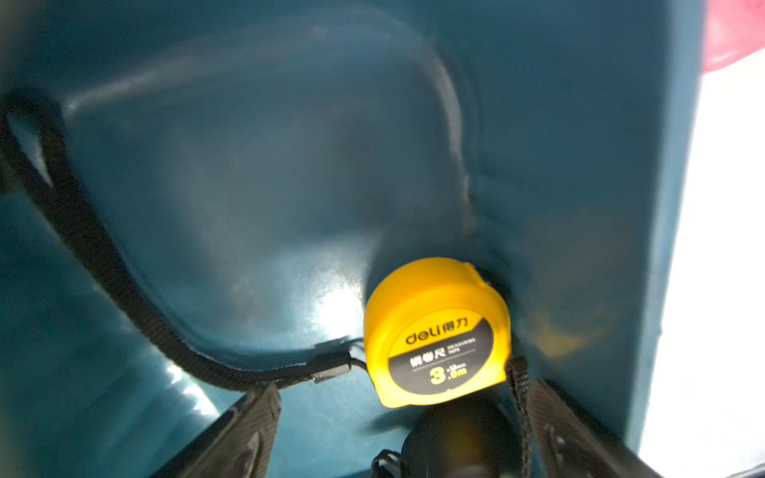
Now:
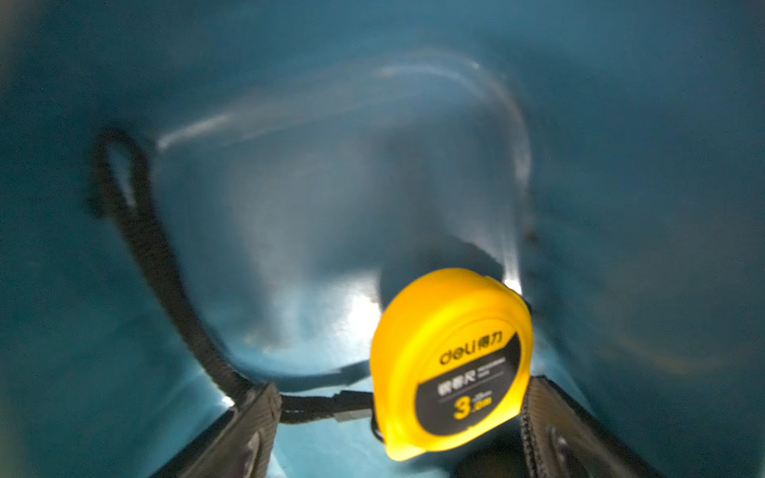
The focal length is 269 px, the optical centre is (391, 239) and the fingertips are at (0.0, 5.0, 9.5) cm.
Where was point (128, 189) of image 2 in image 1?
[42, 165]
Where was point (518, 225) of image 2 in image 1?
[457, 188]
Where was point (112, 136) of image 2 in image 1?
[12, 105]
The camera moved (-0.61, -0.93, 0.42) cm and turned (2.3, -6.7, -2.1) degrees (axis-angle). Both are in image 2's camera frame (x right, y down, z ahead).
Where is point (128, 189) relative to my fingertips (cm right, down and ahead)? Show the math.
In image 1: (42, 165)
Lens distortion: small, but non-square pixels can throw off triangulation
Estimated depth ≈ 8.5 cm
Right of the camera = (x - centre x) · depth / focal length = (128 - 391) · 8.5 / 269 = -8.3 cm
Down from the camera = (y - centre y) · depth / focal length = (189 - 239) · 8.5 / 269 = -1.6 cm
From the fingertips = (right, down, depth) - fingertips = (-8.3, -1.6, 8.5) - (0.0, 5.0, 9.5) = (-8.3, -6.6, -1.0) cm
Is that point where the fingertips would close? no
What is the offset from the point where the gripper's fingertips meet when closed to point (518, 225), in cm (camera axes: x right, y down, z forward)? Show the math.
In image 1: (457, 188)
Lens distortion: small, but non-square pixels can throw off triangulation
Estimated depth ≈ 9.5 cm
Right of the camera = (x - centre x) · depth / focal length = (518 - 391) · 9.5 / 269 = 4.5 cm
Down from the camera = (y - centre y) · depth / focal length = (225 - 239) · 9.5 / 269 = -0.5 cm
From the fingertips = (right, down, depth) - fingertips = (4.5, -0.5, 9.5) - (0.0, 5.0, 9.5) = (4.5, -5.5, 0.0) cm
Is that point where the fingertips would close? no
